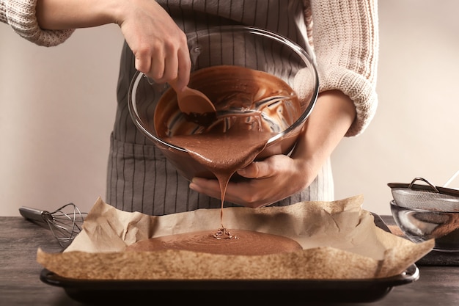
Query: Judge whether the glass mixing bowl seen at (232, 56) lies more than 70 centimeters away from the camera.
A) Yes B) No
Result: A
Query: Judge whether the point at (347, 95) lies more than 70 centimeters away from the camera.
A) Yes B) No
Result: A
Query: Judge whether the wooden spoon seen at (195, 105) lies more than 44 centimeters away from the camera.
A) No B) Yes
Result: B
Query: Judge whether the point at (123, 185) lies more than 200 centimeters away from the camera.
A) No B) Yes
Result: A
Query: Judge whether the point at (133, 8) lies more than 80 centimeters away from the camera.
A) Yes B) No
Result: A
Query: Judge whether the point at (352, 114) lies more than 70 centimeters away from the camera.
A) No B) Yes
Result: B
